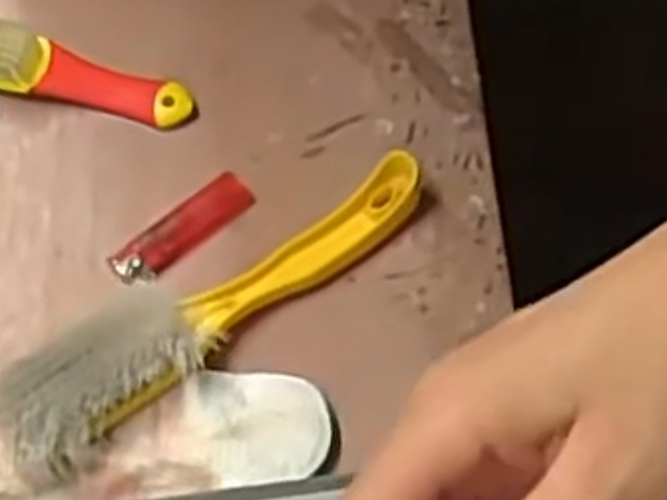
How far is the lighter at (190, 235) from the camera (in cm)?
62.7
